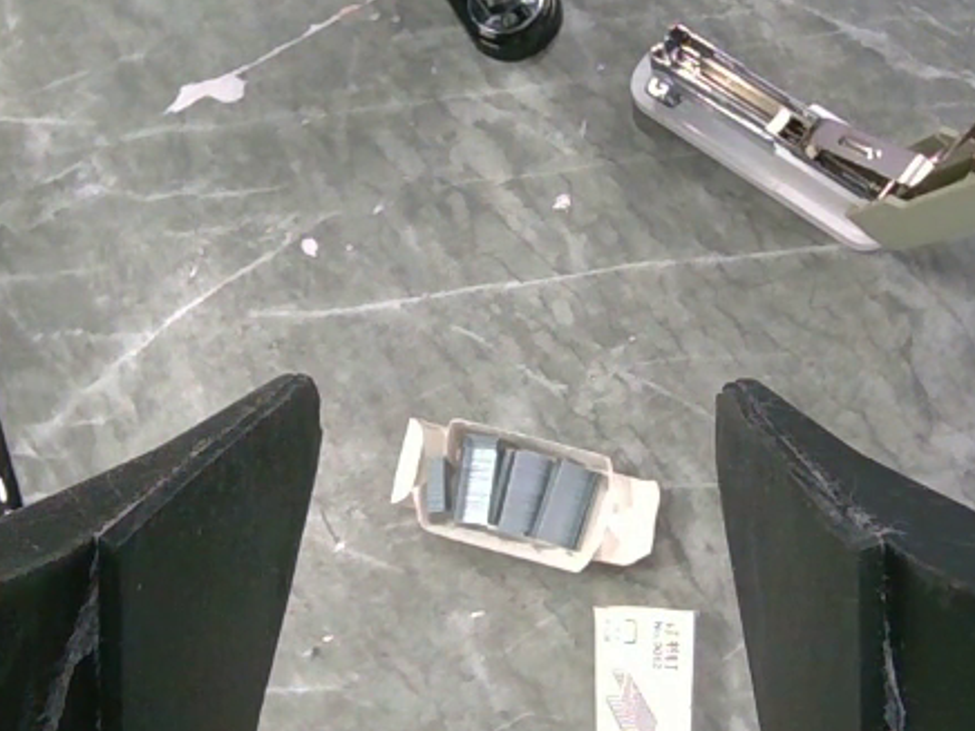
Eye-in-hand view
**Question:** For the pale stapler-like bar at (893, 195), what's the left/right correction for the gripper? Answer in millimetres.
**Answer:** right: 104 millimetres

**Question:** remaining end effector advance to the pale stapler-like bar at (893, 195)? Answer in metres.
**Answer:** 0.119 metres

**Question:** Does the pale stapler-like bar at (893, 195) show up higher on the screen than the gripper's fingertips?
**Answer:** yes

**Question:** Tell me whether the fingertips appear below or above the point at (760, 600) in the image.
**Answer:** above

